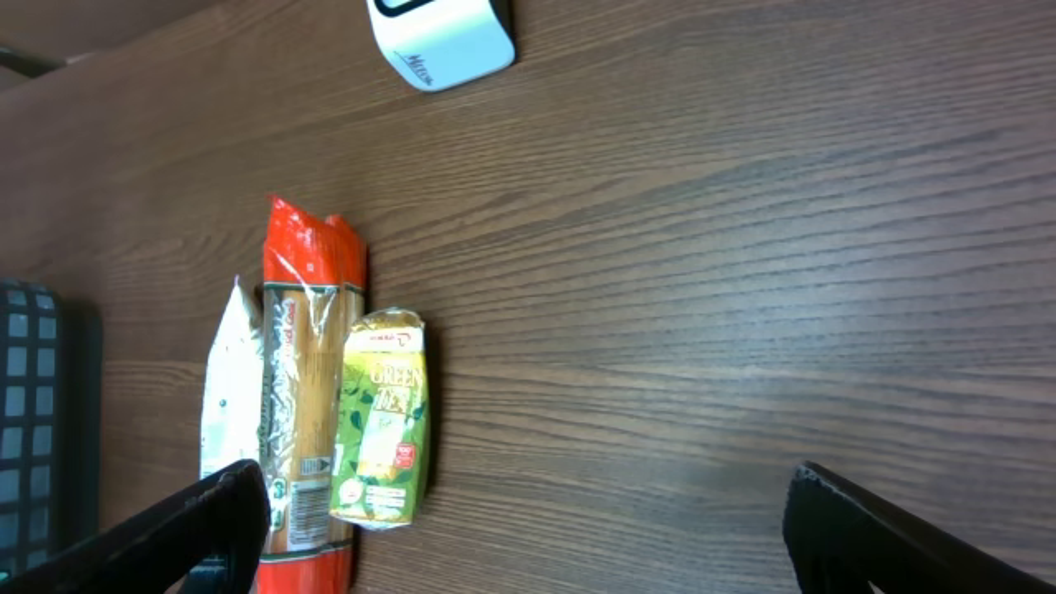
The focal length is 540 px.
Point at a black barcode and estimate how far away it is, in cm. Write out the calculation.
Location: (309, 497)
Endpoints: (307, 547), (310, 486)
Size in the image = √((310 − 307)² + (547 − 486)²) = 61 px
Physical size ≈ 3.9 cm
Distance from the camera = focal length × physical size / size in the image = 540 × 3.9 / 61 = 34.5 cm
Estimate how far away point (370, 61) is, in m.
0.455
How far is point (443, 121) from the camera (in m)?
0.412
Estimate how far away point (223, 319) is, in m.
0.438
